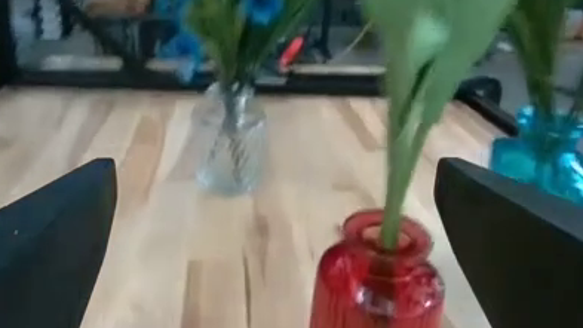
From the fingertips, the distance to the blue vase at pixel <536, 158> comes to 31 cm.
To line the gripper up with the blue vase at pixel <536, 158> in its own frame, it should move 20 cm to the right and 10 cm down.
